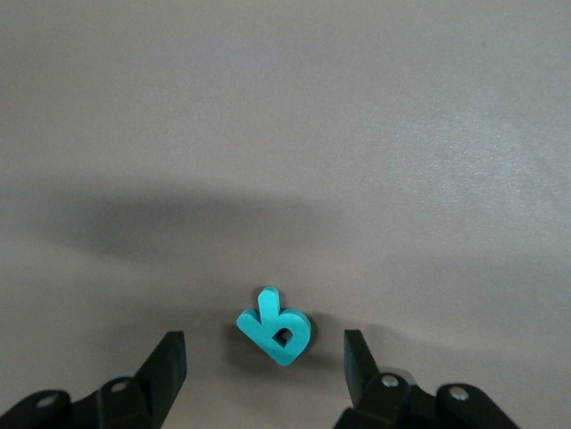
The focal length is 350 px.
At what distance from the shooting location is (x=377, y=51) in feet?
0.528

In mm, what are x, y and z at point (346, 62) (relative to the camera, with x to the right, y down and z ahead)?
(28, -73, 163)

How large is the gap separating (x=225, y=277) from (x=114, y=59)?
12.5 cm

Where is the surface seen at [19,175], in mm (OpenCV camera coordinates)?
(-146, -22, 185)

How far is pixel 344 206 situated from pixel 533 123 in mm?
94

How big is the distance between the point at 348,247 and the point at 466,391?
0.268 ft

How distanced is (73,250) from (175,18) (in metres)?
0.132

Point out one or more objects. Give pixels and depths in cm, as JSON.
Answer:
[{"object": "teal letter", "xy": [275, 325], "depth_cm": 16.9}]

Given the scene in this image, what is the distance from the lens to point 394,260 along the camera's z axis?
168mm

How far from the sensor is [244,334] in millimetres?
179

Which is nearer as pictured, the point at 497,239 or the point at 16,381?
the point at 497,239

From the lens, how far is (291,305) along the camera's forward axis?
175 mm

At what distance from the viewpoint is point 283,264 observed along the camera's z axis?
0.174 metres

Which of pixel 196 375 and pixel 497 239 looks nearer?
pixel 497 239

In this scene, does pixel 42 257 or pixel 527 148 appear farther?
pixel 42 257

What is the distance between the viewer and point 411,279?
0.551 ft

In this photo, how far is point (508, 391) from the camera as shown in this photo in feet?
0.548

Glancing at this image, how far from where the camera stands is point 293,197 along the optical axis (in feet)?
0.560
